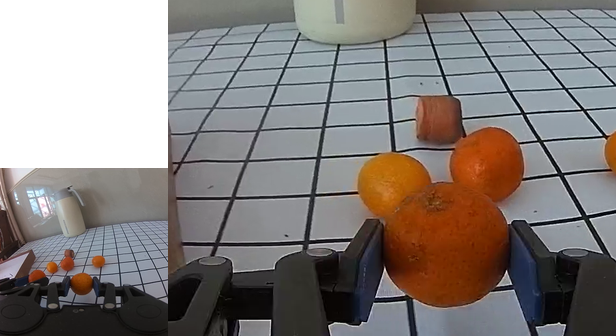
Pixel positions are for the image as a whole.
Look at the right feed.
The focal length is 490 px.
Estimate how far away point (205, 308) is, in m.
0.073
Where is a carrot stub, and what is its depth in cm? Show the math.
Location: (439, 119)
Edge pixels: (439, 95), (439, 147)
Size in the image = 147 - 95 = 52 px
True size ≈ 3.2 cm
Depth = focal length × true size / size in the image = 490 × 3.2 / 52 = 30.2 cm
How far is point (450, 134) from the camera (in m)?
0.297
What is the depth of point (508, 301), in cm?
19.1
